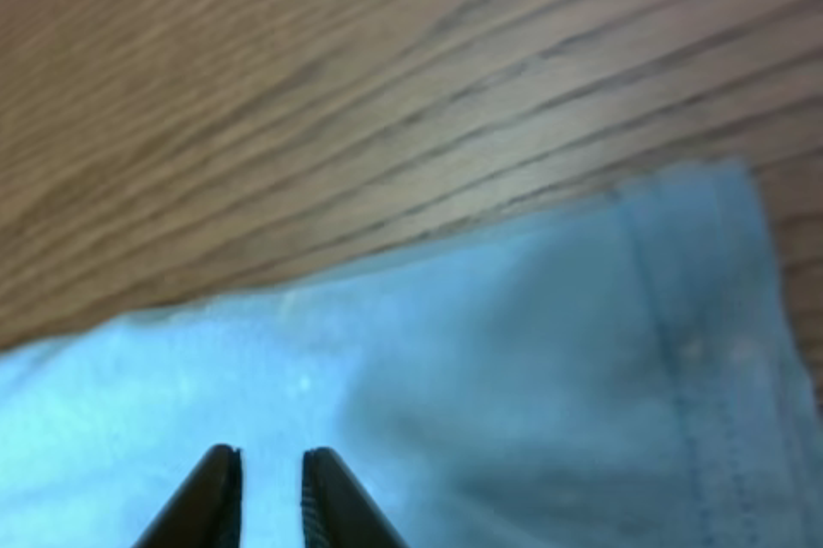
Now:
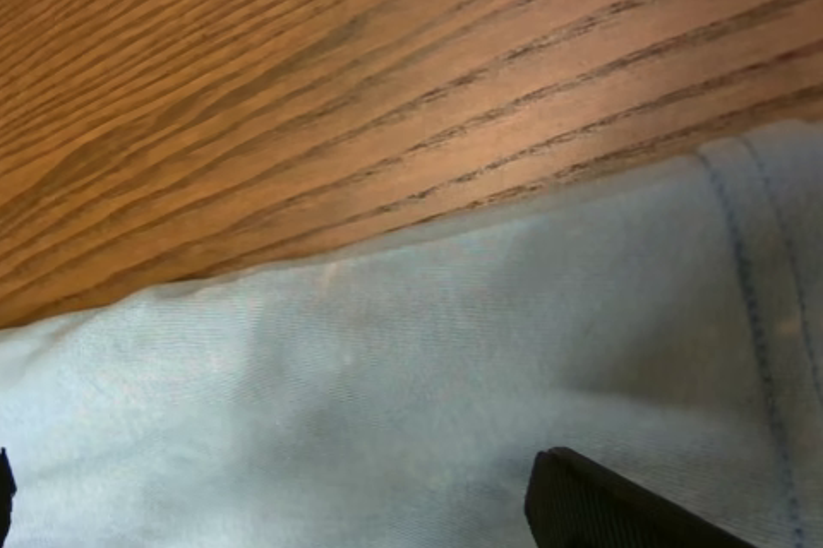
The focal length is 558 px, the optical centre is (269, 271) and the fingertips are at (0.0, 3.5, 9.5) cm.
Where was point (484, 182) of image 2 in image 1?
[432, 213]
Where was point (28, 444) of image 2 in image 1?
[12, 465]
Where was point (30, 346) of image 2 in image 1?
[14, 370]
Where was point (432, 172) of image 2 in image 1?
[386, 204]
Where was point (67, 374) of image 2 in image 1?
[50, 397]
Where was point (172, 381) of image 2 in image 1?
[148, 404]
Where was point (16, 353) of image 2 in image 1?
[1, 377]
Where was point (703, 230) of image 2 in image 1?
[616, 262]
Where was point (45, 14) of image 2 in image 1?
[29, 55]
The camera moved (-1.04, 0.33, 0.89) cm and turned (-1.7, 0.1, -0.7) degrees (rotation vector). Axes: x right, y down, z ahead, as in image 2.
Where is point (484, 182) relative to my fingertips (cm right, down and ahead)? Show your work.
Same point in image 1: (432, 213)
Lens distortion: small
With the camera's turn undone = (432, 213) rotated by (1.7, -0.1, 0.7) degrees = (432, 198)
Disparity in x = 432 − 484 = -52 px
Pixels from centre = 432 − 269 = 163 px
Depth = (focal length × move right − pixels from centre × move ahead) ÷ disparity = (558 × (-1.04) − 163 × 0.89) ÷ (-52) = (-580.32 − 145.07) ÷ (-52) = -725.39 ÷ (-52) = 13.9 cm
Right of the camera = (x − centre x) × depth ÷ focal length = (484 − 269) × 13.9 ÷ 558 = 5.4 cm
Down from the camera = (y − centre y) × depth ÷ focal length = (182 − 271) × 13.9 ÷ 558 = -2.2 cm
From the fingertips = (right, down, depth) − fingertips = (5.4, -2.2, 13.9) − (0.0, 3.5, 9.5) = (5.4, -5.7, 4.4) cm
Between the fingers? no
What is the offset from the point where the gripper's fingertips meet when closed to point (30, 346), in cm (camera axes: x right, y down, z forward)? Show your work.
Same point in image 1: (14, 370)
Lens distortion: small
With the camera's turn undone = (14, 370) rotated by (1.7, -0.1, 0.7) degrees = (13, 350)
Disparity in x = 13 − 30 = -17 px
Pixels from centre = 13 − 269 = -256 px
Depth = (focal length × move right − pixels from centre × move ahead) ÷ disparity = (558 × (-1.04) − (-256) × 0.89) ÷ (-17) = (-580.32 − (-227.84)) ÷ (-17) = -352.48 ÷ (-17) = 20.7 cm
Right of the camera = (x − centre x) × depth ÷ focal length = (30 − 269) × 20.7 ÷ 558 = -8.9 cm
Down from the camera = (y − centre y) × depth ÷ focal length = (346 − 271) × 20.7 ÷ 558 = 2.8 cm
From the fingertips = (right, down, depth) − fingertips = (-8.9, 2.8, 20.7) − (0.0, 3.5, 9.5) = (-8.9, -0.7, 11.2) cm
Between the fingers? no
